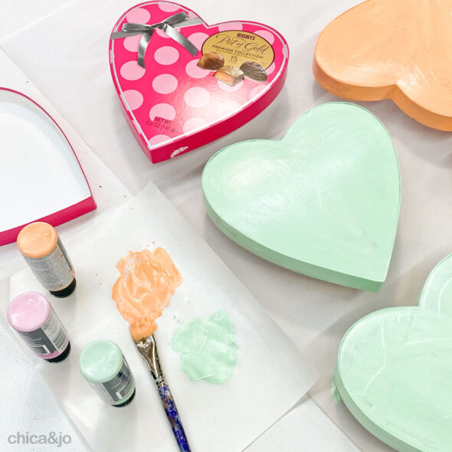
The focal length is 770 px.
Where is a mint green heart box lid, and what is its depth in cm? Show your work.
Location: (312, 195)
Endpoints: (202, 181), (398, 206)
Span in pixels = √((398 − 202)² + (206 − 181)²) = 198 px
Actual span ≈ 18.7 cm
Depth = focal length × actual span ÷ span in pixels = 770 × 18.7 ÷ 198 = 72.7 cm
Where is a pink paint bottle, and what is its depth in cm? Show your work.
Location: (39, 326)
Endpoints: (17, 296), (63, 359)
Span in pixels = √((63 − 17)² + (359 − 296)²) = 78 px
Actual span ≈ 6.7 cm
Depth = focal length × actual span ÷ span in pixels = 770 × 6.7 ÷ 78 = 66.1 cm
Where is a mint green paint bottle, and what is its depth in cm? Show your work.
Location: (107, 372)
Endpoints: (90, 342), (127, 404)
Span in pixels = √((127 − 90)² + (404 − 342)²) = 72 px
Actual span ≈ 6.0 cm
Depth = focal length × actual span ÷ span in pixels = 770 × 6.0 ÷ 72 = 64.2 cm
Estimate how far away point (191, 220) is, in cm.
77.9
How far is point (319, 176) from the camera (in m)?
0.733
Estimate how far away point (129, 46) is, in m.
0.787
